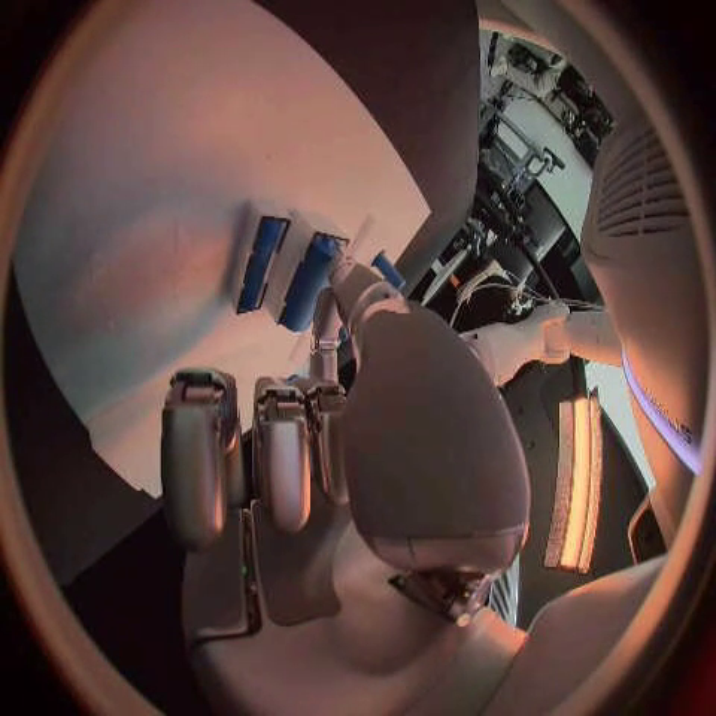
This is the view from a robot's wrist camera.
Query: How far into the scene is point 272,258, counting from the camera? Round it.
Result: 4 inches
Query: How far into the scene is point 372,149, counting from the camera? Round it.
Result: 4 inches
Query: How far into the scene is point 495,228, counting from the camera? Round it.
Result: 19 inches
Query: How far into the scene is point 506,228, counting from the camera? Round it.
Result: 18 inches
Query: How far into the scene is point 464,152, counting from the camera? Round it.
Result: 8 inches
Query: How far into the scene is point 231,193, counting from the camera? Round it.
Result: 3 inches
